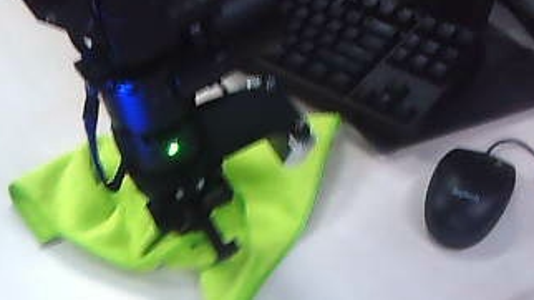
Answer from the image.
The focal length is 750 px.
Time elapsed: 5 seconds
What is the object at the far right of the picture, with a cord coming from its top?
It is a black computer mouse.
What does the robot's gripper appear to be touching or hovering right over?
It is at a bright yellow-green cloth, either touching it or just above it.
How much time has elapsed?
5 seconds have elapsed.
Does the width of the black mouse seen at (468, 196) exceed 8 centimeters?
no
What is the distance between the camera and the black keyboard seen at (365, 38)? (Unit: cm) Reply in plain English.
The black keyboard seen at (365, 38) sits about 70.8 centimeters away.
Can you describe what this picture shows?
A dark robot arm with blue and green lights reaches over a bright cloth on a white surface, next to a black keyboard and mouse.
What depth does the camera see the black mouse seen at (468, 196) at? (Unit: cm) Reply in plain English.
Somewhere near 59.1 centimeters.
